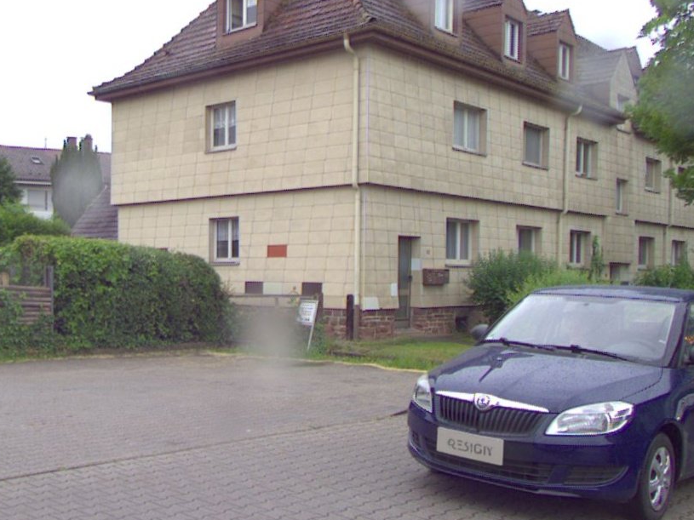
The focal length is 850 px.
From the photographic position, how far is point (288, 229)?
63.0ft

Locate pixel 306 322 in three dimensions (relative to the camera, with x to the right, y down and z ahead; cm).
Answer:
(-85, 122, 1730)

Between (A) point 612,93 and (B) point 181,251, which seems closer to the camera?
(B) point 181,251

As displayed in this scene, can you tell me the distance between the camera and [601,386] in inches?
224

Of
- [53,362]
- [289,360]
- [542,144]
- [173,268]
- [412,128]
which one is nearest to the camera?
[53,362]

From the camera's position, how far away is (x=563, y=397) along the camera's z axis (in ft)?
18.5

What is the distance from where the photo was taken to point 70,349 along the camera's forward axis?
14719 mm

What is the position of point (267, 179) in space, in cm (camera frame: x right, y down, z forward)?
(-181, -176, 1931)

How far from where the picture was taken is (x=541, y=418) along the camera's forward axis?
220 inches

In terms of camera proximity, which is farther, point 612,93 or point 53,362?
point 612,93

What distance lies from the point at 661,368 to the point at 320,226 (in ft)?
42.5

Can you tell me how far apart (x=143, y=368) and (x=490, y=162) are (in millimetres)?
11996

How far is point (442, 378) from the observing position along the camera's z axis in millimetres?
6085

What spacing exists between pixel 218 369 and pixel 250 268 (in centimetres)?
658

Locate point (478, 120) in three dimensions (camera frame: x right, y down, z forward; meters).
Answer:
(3.09, -3.29, 22.21)

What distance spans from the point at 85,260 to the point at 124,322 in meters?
1.46

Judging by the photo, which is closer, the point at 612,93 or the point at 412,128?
the point at 412,128

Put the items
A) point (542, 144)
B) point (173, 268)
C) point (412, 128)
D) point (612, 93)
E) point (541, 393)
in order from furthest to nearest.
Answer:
point (612, 93) → point (542, 144) → point (412, 128) → point (173, 268) → point (541, 393)

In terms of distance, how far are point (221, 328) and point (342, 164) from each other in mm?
4187

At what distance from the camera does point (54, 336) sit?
1460 centimetres

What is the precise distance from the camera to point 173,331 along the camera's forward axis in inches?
665

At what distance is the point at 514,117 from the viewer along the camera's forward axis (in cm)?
2317

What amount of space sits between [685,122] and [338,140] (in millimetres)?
6230
